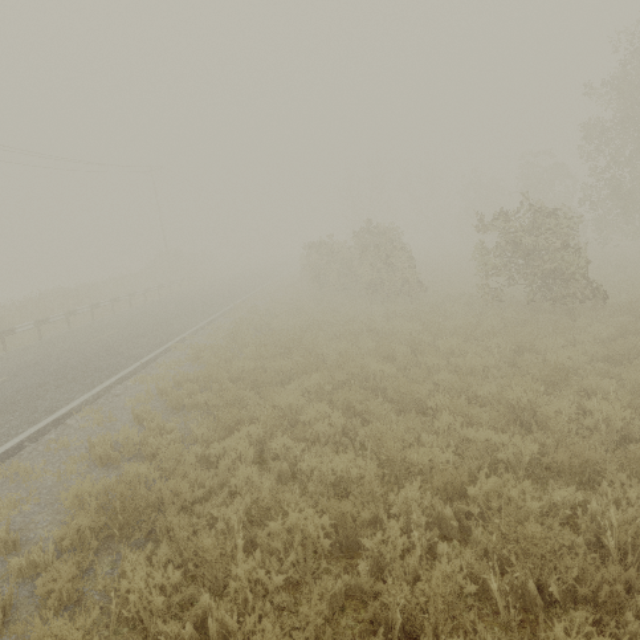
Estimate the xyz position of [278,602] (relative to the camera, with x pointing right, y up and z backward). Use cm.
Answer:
(-40, -263, -408)

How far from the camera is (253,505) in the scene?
5.23 meters

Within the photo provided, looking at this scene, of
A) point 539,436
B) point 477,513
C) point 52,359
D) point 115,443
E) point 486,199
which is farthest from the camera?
point 486,199

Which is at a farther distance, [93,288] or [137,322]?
[93,288]

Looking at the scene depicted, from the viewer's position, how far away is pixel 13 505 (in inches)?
230

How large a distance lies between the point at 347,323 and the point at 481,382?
550 cm

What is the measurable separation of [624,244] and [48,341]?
33810 mm

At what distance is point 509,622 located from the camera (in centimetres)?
396

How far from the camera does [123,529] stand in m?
5.14

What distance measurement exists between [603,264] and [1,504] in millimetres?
24789

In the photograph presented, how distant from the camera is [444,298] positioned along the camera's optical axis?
54.2 ft

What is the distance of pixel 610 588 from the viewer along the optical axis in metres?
3.81

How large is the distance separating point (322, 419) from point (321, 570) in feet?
10.5

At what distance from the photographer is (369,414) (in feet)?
24.8

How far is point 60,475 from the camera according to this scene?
21.9ft

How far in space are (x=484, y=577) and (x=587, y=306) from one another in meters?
11.5

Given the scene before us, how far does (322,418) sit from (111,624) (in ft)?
13.9

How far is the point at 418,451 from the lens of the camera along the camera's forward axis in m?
6.20

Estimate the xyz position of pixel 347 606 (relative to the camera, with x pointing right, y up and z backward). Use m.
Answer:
(0.25, -2.75, -4.27)

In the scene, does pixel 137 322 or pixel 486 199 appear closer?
pixel 137 322

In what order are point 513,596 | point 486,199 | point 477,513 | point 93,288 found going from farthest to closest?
point 486,199
point 93,288
point 477,513
point 513,596
